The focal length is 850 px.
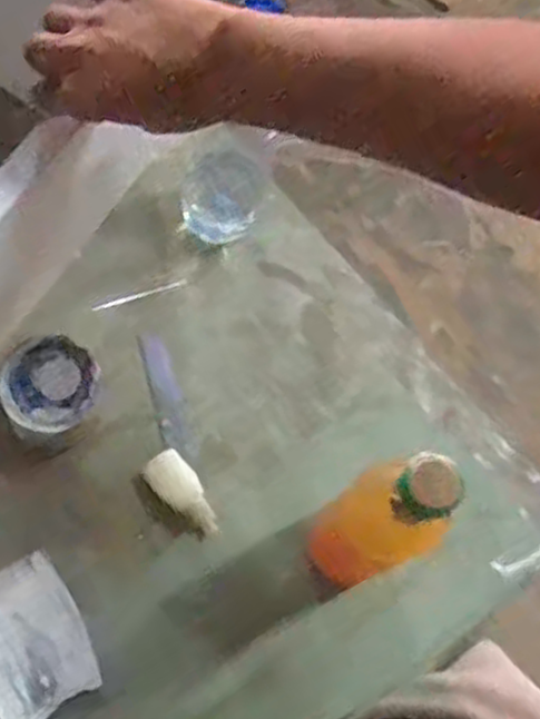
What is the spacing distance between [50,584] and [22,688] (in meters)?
0.072

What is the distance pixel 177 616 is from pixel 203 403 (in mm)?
164

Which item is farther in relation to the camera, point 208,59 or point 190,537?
point 190,537

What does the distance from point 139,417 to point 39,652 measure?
18.6 centimetres

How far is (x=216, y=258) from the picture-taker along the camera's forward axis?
70.9cm

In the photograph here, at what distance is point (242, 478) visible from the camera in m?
0.640

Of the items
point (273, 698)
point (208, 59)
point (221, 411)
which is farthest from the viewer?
point (221, 411)

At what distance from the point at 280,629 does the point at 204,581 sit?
0.208 ft

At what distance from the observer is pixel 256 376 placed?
682mm

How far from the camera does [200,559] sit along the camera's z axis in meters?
0.605

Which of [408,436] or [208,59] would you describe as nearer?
[208,59]

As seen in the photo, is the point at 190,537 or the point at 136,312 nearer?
the point at 190,537

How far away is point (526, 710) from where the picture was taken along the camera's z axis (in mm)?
522

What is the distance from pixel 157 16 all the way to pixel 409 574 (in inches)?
16.29

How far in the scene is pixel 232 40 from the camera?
17.75 inches

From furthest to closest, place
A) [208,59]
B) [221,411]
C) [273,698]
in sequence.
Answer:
[221,411], [273,698], [208,59]

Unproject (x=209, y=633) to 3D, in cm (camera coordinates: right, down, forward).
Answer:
(-4.3, 19.4, 59.0)

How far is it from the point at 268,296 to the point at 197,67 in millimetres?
270

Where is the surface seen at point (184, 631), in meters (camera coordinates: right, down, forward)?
(-0.060, 0.192, 0.587)

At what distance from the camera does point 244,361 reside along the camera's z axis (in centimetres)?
68.6

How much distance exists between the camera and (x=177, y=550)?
1.986 feet

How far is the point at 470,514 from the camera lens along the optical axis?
660mm

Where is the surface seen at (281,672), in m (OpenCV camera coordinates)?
(0.007, 0.221, 0.593)
